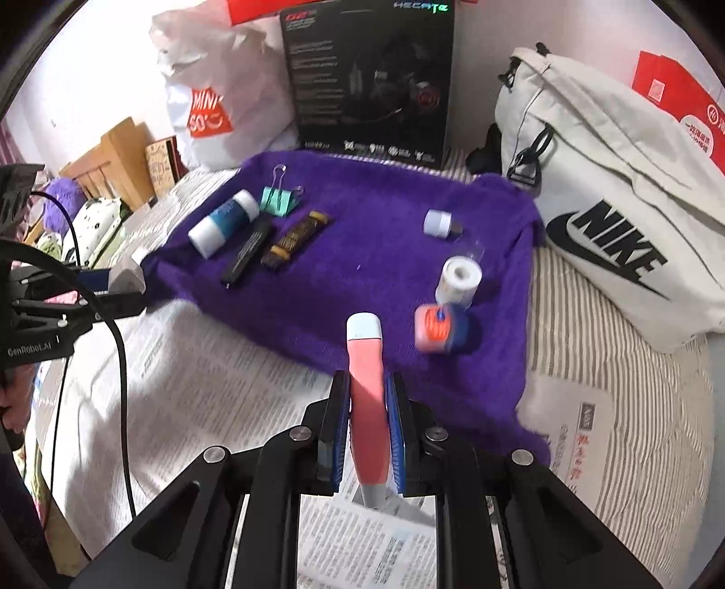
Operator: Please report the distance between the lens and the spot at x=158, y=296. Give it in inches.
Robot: It's roughly 9.2 inches from the lens.
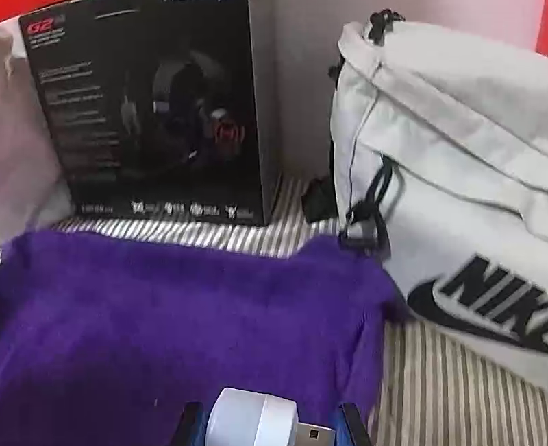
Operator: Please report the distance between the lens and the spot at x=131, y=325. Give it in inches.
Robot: It's roughly 12.0 inches from the lens.
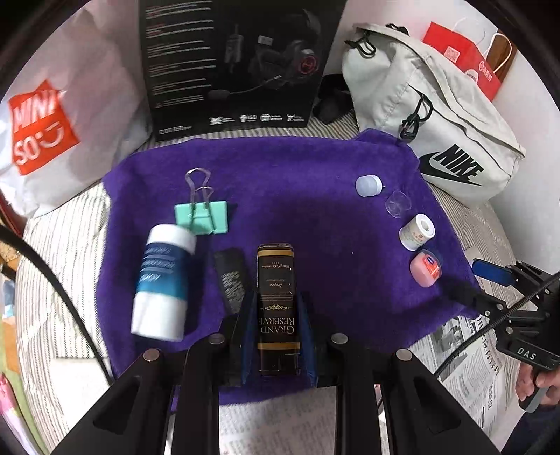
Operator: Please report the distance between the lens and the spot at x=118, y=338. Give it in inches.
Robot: It's roughly 3.8 inches from the lens.
